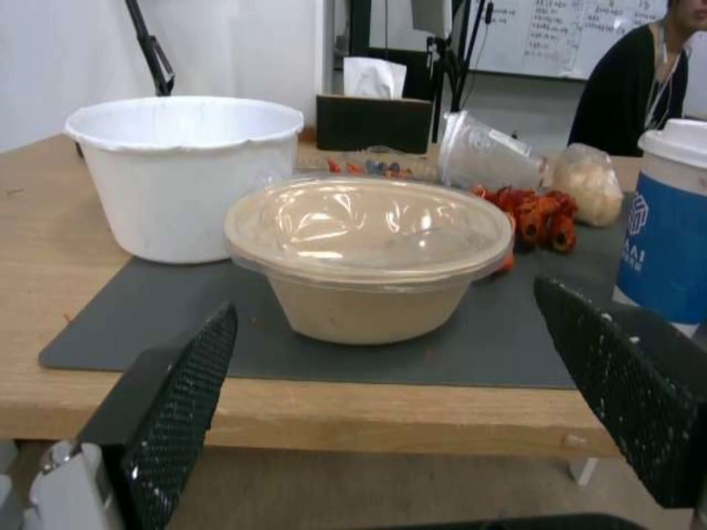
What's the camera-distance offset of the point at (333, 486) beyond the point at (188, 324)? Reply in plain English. 79.6 centimetres farther.
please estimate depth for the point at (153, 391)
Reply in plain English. Around 7.6 centimetres.
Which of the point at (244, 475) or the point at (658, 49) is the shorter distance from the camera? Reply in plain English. The point at (244, 475) is in front.
